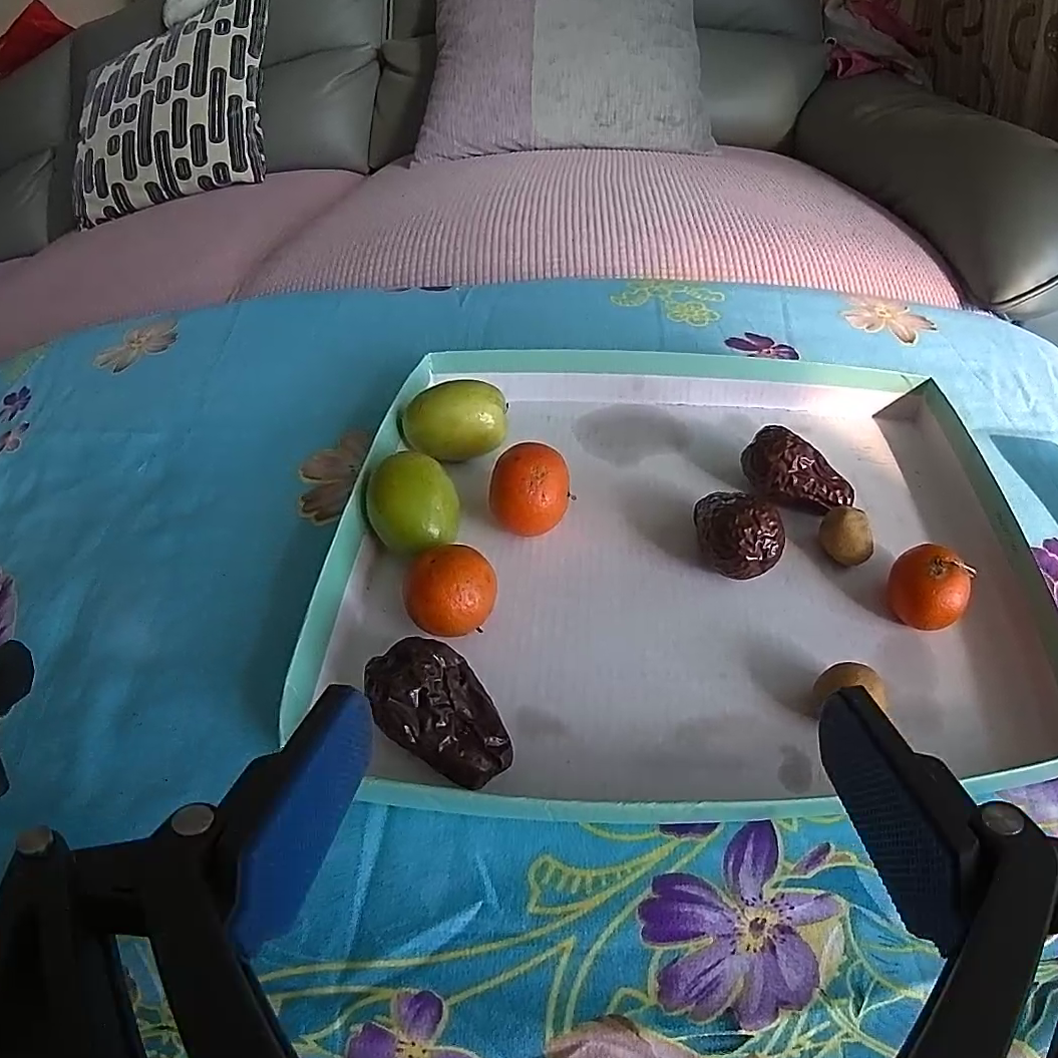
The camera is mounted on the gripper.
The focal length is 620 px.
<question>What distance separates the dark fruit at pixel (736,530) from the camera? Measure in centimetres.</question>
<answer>22.9</answer>
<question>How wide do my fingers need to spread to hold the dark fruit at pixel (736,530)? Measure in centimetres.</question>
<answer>3.5</answer>
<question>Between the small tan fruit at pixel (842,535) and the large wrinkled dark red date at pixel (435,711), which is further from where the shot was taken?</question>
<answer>small tan fruit</answer>
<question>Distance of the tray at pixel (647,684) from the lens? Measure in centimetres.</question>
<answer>21.7</answer>
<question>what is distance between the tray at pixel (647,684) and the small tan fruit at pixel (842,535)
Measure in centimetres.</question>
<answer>10.4</answer>
